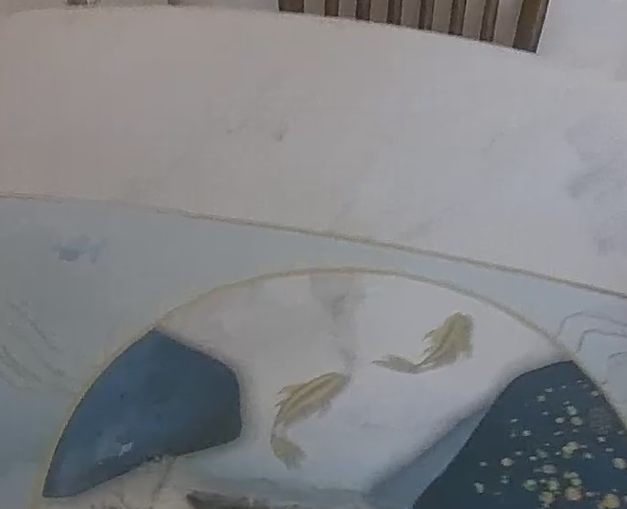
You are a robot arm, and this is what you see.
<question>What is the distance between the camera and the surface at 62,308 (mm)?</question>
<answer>Roughly 315 millimeters.</answer>
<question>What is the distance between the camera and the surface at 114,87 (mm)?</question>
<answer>Roughly 492 millimeters.</answer>
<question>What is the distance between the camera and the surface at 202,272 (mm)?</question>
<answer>Roughly 333 millimeters.</answer>
